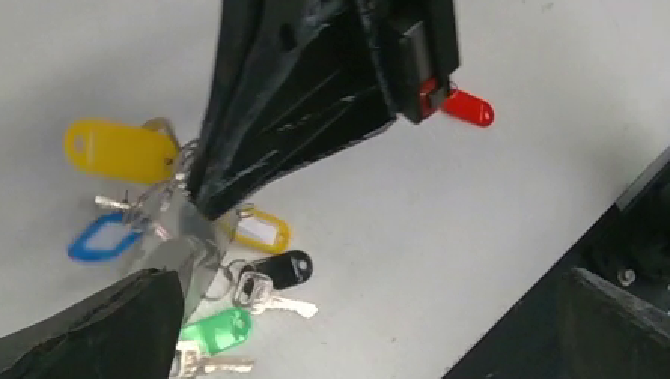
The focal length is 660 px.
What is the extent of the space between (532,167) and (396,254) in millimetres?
143

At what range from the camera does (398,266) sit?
44.2 centimetres

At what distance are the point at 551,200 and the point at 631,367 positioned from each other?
0.42 m

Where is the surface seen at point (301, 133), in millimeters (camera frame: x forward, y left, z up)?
(235, 11, 20)

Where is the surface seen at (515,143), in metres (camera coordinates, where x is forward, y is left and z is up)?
(0.506, -0.142, 0.036)

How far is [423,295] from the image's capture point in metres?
0.44

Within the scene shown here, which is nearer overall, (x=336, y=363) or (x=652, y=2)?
(x=336, y=363)

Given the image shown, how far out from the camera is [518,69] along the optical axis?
52.8cm

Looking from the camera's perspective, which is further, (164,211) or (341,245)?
(341,245)

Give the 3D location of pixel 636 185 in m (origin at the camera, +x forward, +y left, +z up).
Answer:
(0.549, -0.260, 0.003)

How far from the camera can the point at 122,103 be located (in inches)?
16.05

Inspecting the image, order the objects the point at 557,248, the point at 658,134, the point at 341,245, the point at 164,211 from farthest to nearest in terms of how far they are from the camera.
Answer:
1. the point at 658,134
2. the point at 557,248
3. the point at 341,245
4. the point at 164,211

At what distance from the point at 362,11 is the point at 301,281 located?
0.25m

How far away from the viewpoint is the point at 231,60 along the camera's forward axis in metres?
0.21

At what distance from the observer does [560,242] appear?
0.50m

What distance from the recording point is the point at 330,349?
0.41 m

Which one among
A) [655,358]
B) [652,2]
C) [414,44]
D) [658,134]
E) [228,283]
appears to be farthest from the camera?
[652,2]

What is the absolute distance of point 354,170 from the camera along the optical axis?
17.71 inches

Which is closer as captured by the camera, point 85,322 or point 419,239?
point 85,322

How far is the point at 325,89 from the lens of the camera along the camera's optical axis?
224 millimetres

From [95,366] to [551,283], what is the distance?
430 millimetres

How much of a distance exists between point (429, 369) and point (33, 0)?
339 millimetres
